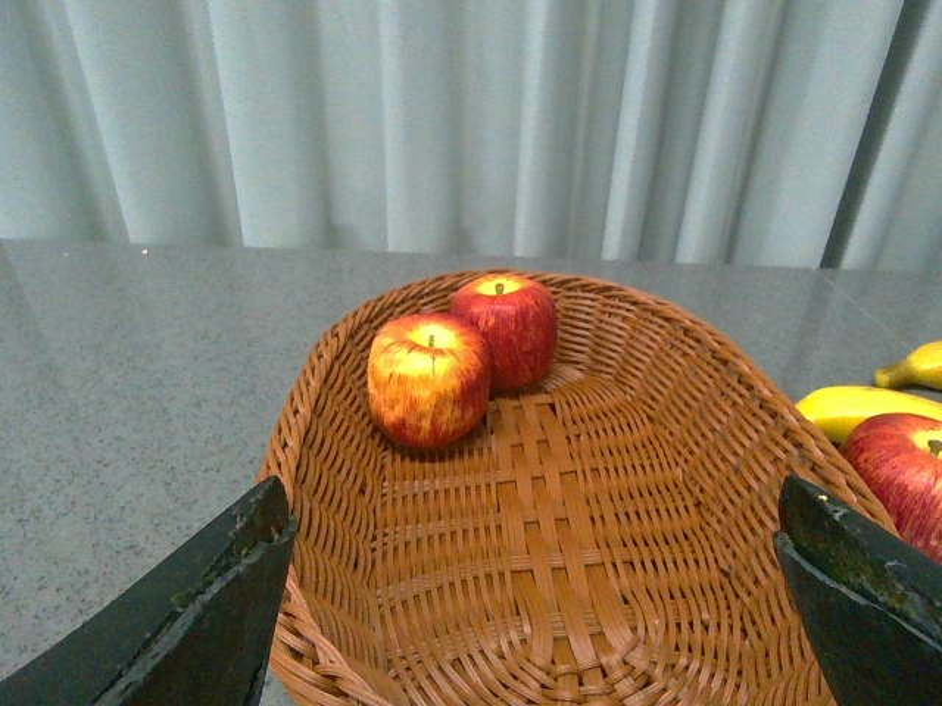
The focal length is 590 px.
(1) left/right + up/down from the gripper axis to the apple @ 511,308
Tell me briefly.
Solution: Go 1.5 centimetres to the right and 7.6 centimetres down.
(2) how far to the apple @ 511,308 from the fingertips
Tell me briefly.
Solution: roughly 24.9 centimetres
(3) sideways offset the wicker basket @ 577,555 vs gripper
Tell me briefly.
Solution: My estimate is 4.0 centimetres to the right.
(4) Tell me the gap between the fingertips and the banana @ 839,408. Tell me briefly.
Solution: I'd put it at 32.7 centimetres.
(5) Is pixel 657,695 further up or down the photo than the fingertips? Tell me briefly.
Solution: In the photo, pixel 657,695 appears further down.
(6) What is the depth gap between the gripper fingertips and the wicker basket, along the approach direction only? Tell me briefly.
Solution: Roughly 11.1 centimetres ahead of the tips.
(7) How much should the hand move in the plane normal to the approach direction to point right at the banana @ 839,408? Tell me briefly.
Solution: Shift 21.3 centimetres to the right and 13.0 centimetres down.
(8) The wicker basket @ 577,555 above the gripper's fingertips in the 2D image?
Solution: No.
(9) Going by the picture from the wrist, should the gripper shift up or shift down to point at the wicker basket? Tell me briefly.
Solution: Down from the camera's view.
